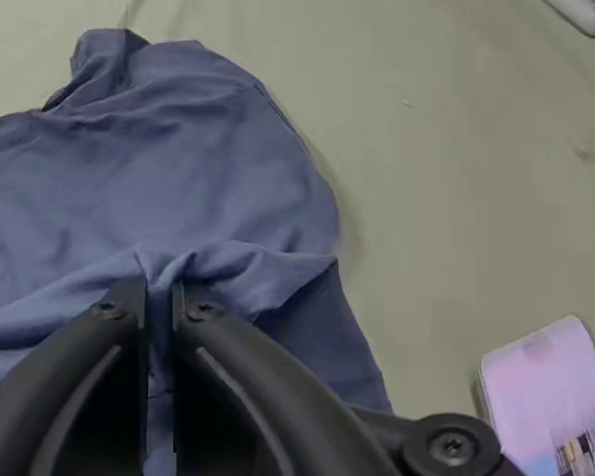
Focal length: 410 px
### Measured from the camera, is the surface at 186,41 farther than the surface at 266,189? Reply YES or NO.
YES

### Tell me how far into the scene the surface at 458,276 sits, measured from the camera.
0.231 m

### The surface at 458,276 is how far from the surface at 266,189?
0.129 m

